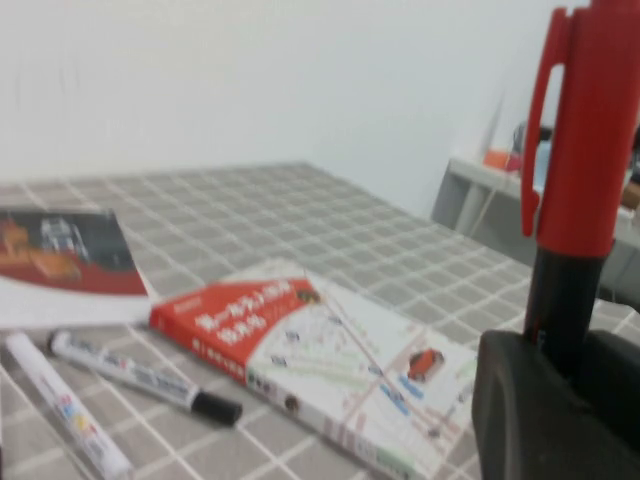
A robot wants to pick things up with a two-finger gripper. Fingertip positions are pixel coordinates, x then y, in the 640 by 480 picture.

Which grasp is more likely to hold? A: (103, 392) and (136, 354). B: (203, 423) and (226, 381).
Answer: A

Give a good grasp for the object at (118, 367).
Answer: [[107, 403], [154, 356]]

